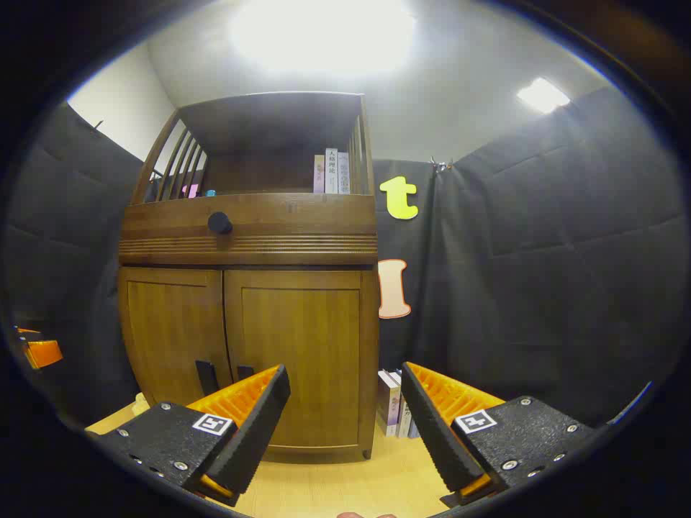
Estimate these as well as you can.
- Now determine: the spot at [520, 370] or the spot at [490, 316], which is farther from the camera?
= spot at [490, 316]
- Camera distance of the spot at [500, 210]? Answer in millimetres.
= 726
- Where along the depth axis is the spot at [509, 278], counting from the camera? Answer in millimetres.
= 666
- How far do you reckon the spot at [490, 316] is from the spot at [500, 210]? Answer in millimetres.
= 460
